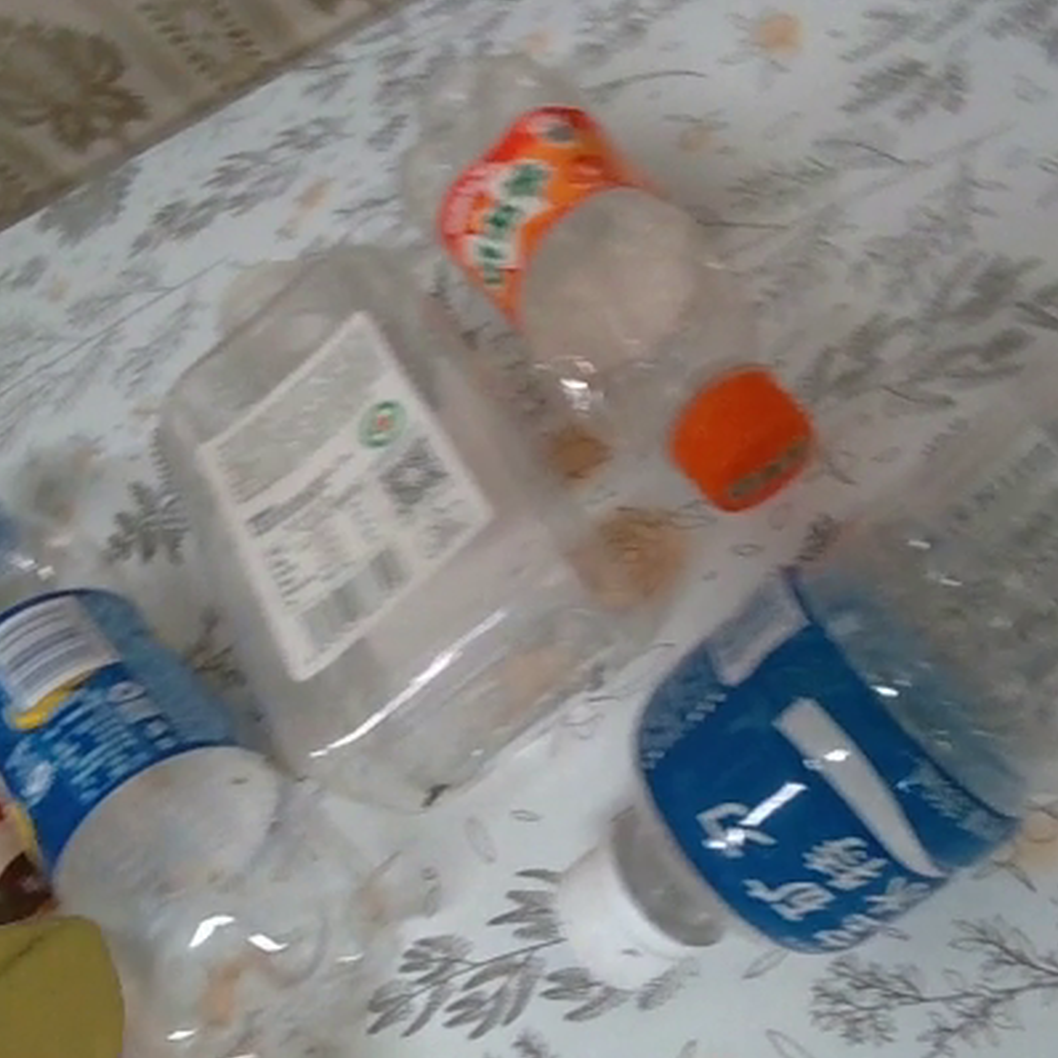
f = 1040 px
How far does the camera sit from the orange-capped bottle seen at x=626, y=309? 23.7 centimetres
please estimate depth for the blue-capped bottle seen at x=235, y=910 22.2 centimetres
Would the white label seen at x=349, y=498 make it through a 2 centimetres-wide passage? nope
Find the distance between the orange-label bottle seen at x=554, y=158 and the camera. 25.7 centimetres
